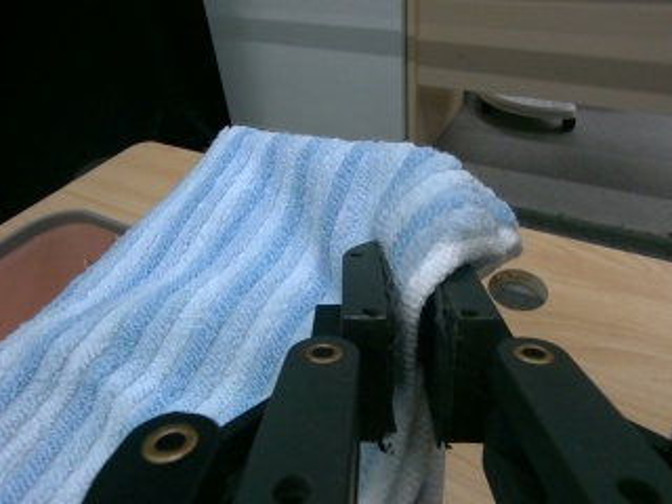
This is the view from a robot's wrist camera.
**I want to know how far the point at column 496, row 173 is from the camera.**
roughly 5ft

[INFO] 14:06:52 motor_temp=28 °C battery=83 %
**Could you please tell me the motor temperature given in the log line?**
28 °C

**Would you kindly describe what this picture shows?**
A black gripper is pinching a blue and white striped towel above a light wooden table, with a pinkish container at the left edge.

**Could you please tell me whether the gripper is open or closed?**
Closed on the cloth

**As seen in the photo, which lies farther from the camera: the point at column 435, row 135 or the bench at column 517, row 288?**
the point at column 435, row 135

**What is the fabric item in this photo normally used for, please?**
Drying or wiping things

